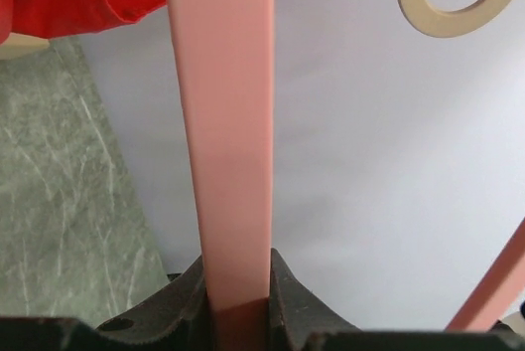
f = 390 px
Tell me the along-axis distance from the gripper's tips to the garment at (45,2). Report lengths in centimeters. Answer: Something like 18.9 cm.
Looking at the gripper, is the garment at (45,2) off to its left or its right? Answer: Hmm, left.
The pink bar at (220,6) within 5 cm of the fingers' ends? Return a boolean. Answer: False
